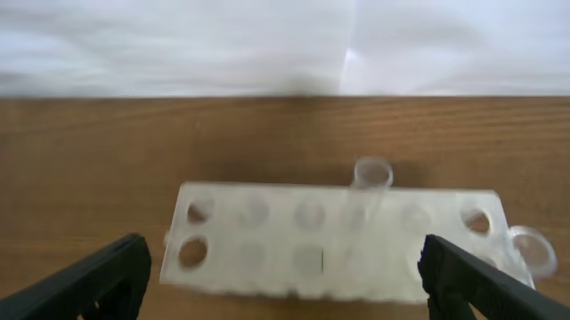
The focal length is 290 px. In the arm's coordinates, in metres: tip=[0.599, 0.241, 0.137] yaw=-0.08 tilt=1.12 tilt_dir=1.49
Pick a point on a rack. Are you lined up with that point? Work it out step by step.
Rack: pixel (266, 253)
Where the gripper would land, going straight down: (294, 275)
Offset right in the picture ≈ -0.014 m
Offset up in the picture ≈ 0.010 m
Picture right, in the arm's axes = (cos(yaw), sin(yaw)) = (cos(-0.08), sin(-0.08)) = (0.997, -0.080)
Picture up, in the arm's axes = (-sin(yaw), cos(yaw)) = (0.080, 0.997)
Move = offset right × picture right + offset up × picture up = -0.014 × (0.997, -0.080) + 0.010 × (0.080, 0.997) = (-0.013, 0.011) m
Goal = tip + move = (0.599, 0.241) + (-0.013, 0.011) = (0.586, 0.252) m
Length of the move = √((-0.013)² + 0.011²) = 0.017 m
Lined up (within 0.02 m)? 0.017 < 0.02, so yes
